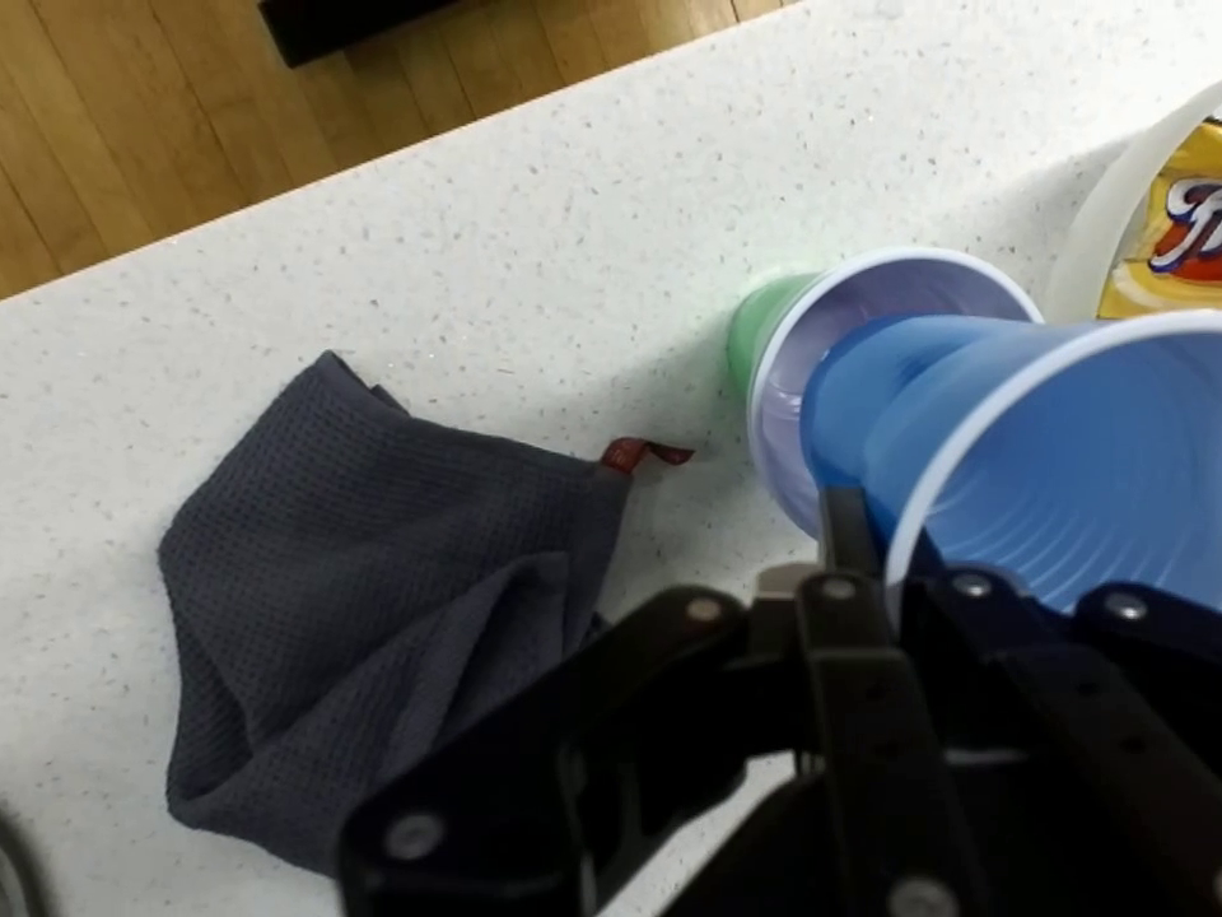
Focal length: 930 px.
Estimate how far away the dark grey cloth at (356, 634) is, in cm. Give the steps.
Real size ≈ 17.5 cm
Edges: (268, 850), (442, 427)
Size in the image = √((442 - 268)² + (850 - 427)²) = 457 px
Depth = focal length · real size / size in the image = 930 · 17.5 / 457 = 35.6 cm
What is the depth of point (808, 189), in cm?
36.9
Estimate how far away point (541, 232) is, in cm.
35.6
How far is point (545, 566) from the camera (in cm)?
36.2
